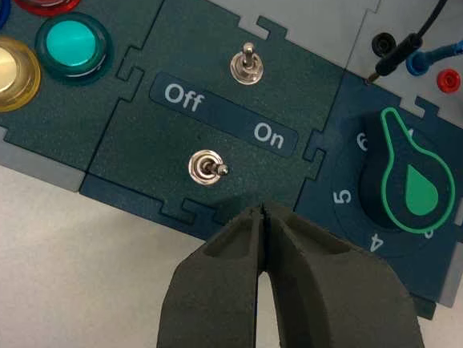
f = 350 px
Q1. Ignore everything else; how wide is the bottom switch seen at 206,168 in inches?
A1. 0.7

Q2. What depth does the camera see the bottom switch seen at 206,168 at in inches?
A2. 6.6

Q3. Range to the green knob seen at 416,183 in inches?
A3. 6.7

